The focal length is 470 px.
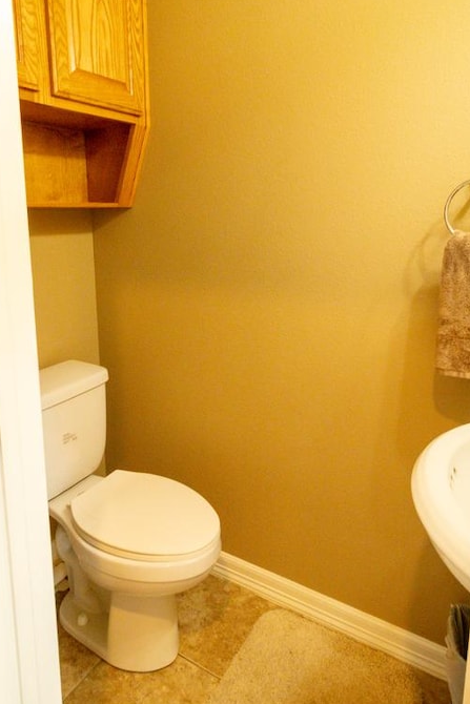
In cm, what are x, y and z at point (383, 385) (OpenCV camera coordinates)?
(43, 9, 144)

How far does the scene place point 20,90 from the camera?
1.15 m

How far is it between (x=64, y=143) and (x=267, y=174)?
0.78 metres

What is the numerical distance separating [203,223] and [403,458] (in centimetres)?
97

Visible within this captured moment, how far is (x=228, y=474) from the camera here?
5.91 ft

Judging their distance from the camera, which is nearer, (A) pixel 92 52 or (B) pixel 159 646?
(A) pixel 92 52

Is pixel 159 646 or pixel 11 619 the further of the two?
pixel 159 646

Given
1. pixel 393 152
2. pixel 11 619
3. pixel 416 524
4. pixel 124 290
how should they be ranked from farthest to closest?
pixel 124 290 > pixel 416 524 > pixel 393 152 > pixel 11 619

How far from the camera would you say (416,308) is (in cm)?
134

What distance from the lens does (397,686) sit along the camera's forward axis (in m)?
1.53

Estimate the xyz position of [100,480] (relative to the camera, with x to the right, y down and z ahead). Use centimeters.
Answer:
(-47, 44, 166)

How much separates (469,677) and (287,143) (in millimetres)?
1297

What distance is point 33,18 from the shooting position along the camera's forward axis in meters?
1.11

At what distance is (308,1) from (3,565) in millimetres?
1516

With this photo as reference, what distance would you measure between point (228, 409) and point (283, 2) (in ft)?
4.27

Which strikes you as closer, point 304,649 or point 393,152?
point 393,152

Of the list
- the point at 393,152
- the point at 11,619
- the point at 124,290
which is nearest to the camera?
the point at 11,619

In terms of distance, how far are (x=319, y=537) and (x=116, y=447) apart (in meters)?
0.90

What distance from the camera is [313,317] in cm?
148

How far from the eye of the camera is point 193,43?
1429 millimetres

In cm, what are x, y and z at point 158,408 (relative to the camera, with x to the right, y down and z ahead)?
(-31, 22, 188)

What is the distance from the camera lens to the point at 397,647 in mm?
1615

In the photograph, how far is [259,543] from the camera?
5.92 ft
